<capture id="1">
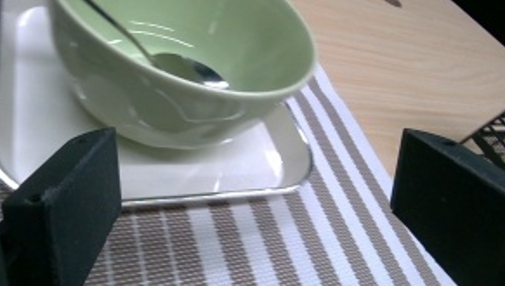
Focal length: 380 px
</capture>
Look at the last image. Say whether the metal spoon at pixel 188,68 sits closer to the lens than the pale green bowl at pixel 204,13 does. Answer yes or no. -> yes
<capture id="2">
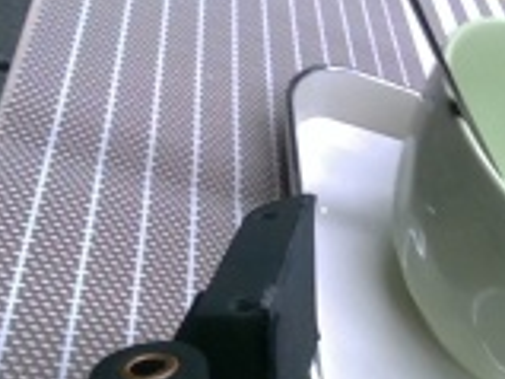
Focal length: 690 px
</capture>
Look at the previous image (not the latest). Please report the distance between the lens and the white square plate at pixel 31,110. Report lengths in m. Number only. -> 0.163
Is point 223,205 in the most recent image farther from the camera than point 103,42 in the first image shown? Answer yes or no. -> yes
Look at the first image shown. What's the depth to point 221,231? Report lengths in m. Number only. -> 0.173
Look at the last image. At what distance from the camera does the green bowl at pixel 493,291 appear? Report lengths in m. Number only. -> 0.145
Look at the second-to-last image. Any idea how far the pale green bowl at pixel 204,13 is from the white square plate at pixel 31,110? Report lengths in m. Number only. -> 0.108
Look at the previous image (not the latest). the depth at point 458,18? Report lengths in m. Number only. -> 0.643
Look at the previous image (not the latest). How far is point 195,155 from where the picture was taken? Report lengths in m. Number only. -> 0.191
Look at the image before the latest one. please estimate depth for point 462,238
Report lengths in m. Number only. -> 0.081
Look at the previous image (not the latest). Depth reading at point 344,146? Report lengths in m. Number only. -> 0.259
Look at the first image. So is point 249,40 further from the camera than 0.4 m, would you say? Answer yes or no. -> no
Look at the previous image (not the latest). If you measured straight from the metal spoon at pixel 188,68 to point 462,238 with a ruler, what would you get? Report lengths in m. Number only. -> 0.133
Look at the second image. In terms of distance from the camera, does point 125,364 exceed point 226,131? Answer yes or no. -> no
